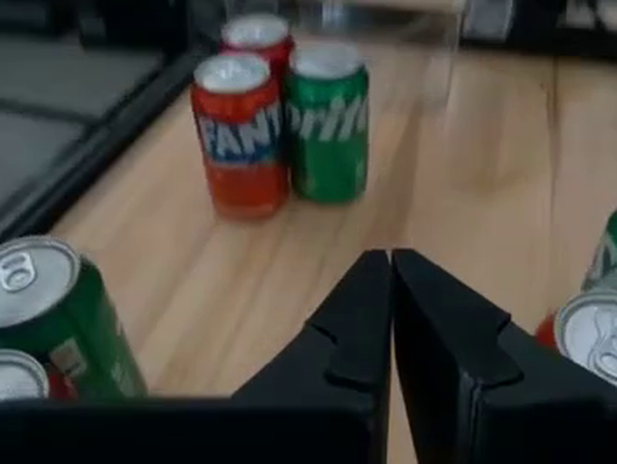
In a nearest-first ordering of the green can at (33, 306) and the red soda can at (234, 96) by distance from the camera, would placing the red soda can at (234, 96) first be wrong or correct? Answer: Wrong
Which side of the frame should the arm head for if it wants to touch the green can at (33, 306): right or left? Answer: Left
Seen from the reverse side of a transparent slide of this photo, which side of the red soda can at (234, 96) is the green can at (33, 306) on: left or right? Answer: Right
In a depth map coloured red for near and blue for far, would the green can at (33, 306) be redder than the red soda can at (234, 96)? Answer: Yes
